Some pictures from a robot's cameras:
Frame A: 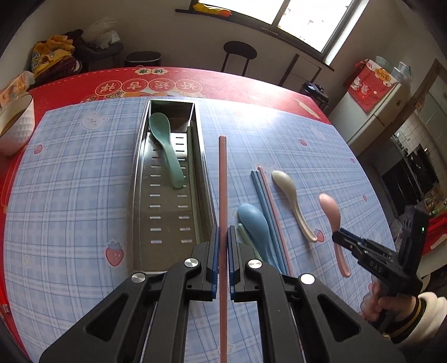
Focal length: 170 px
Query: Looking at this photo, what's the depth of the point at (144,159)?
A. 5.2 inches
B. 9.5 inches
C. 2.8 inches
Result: B.
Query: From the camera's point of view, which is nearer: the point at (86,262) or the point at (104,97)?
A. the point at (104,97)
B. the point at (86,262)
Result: B.
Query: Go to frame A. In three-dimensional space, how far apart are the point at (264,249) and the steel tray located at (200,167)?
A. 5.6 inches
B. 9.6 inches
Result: A.
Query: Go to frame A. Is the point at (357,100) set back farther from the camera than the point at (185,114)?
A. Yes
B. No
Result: A.
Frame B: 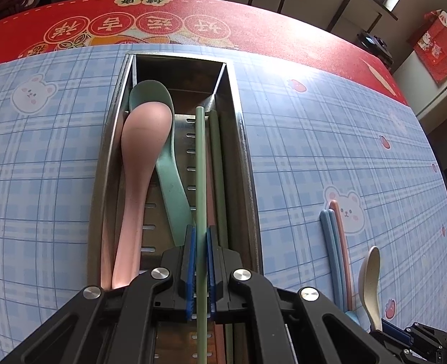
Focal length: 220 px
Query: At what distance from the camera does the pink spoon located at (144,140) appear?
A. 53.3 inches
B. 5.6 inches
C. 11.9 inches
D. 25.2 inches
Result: B.
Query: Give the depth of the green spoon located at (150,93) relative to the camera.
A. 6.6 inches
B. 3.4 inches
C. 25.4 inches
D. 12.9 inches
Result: A.
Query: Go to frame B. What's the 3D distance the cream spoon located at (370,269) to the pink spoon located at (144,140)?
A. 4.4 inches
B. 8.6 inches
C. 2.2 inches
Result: B.
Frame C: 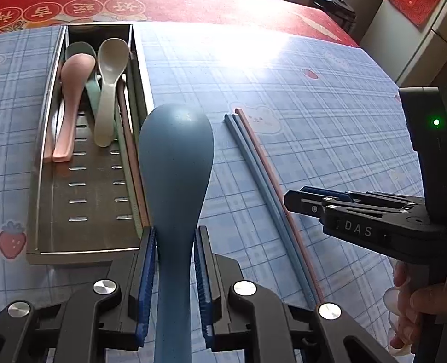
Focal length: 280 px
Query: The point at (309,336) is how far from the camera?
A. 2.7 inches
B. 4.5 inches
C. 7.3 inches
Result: A.
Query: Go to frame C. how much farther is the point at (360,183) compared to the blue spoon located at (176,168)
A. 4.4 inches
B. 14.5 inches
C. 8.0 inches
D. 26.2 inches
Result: C.
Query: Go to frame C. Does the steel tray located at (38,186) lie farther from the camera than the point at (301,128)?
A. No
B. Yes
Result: A.
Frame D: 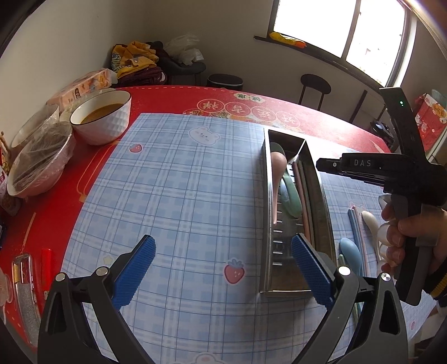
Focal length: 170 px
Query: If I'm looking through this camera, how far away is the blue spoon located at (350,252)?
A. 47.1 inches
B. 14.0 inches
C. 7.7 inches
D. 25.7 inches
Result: C.
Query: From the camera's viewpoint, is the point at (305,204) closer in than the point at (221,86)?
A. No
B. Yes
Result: B.
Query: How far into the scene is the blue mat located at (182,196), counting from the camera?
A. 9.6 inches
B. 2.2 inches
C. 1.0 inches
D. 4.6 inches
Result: A.
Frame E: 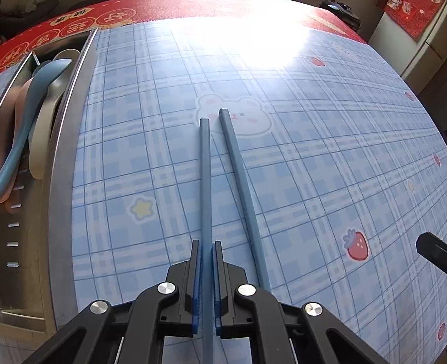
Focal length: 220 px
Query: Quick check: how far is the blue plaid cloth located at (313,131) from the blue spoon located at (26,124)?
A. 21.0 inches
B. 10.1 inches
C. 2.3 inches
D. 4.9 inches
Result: B.
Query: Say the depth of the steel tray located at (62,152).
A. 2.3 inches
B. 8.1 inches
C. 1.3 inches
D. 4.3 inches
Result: D.
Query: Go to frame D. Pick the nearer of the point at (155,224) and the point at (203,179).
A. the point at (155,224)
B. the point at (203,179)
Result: A.
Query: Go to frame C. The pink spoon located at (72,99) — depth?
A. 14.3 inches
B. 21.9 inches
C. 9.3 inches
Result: C.
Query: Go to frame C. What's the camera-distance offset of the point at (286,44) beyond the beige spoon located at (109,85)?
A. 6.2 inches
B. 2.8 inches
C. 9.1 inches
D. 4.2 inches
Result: C.
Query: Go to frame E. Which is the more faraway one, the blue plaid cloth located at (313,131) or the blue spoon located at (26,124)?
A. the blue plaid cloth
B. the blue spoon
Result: A.
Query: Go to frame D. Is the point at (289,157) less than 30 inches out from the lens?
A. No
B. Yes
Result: B.
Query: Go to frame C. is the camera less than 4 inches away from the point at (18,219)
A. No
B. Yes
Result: A.
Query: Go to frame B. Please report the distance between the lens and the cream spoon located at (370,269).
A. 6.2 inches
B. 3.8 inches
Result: A.
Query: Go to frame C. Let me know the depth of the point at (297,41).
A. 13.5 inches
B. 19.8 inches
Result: B.
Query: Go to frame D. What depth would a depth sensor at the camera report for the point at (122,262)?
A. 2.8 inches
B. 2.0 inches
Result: A.
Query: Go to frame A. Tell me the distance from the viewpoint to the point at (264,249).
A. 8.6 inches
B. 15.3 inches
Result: A.
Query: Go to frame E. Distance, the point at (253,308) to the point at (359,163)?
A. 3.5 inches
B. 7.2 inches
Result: B.
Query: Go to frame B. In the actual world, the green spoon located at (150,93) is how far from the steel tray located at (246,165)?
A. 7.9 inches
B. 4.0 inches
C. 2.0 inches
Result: B.
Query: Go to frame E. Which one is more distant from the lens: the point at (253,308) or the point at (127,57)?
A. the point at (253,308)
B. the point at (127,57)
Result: B.
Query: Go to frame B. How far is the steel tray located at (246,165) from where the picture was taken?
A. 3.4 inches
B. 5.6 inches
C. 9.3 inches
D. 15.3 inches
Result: B.
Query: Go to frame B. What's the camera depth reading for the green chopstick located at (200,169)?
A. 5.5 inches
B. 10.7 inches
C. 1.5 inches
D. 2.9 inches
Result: A.
